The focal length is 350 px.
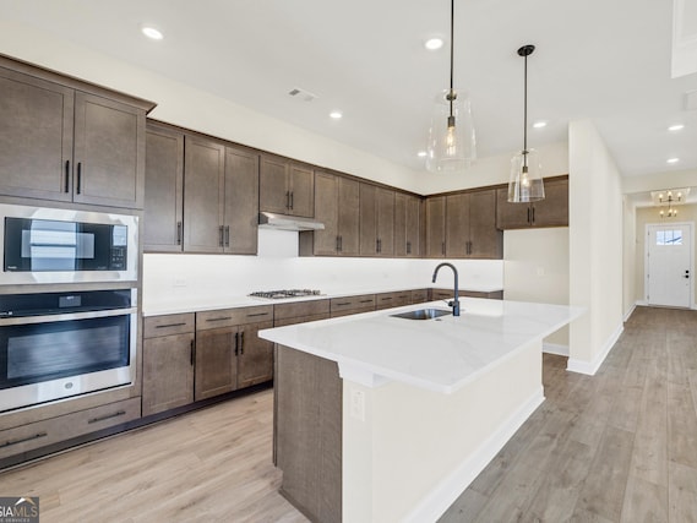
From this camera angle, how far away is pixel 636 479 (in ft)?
6.82

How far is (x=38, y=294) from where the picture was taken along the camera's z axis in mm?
2201

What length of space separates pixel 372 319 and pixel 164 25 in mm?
2525

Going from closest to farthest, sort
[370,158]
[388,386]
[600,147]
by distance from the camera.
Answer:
[388,386] < [600,147] < [370,158]

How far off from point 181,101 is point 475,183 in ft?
13.9

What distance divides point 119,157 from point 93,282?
912mm

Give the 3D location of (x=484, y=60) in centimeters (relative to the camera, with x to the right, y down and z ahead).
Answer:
(109, -161, 276)

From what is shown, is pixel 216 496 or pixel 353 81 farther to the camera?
pixel 353 81

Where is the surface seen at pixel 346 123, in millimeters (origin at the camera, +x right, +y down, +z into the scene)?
(-27, -1658, 4153)

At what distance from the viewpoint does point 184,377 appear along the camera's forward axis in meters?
2.87

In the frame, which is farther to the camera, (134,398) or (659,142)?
(659,142)

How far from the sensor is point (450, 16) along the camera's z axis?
2263 millimetres

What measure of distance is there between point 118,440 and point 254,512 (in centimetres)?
137

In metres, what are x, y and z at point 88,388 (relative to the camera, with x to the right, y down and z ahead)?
(-1.78, 0.87, 2.40)

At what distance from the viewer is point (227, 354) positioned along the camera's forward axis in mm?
3114

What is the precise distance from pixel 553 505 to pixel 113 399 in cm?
288

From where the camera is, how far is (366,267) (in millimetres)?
5422

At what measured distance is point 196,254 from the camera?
337 centimetres

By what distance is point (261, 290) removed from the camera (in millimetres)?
4037

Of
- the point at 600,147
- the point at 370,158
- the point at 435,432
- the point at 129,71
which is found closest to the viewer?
the point at 435,432

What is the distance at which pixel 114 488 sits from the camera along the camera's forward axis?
2003 mm

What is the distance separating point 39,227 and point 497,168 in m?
5.35
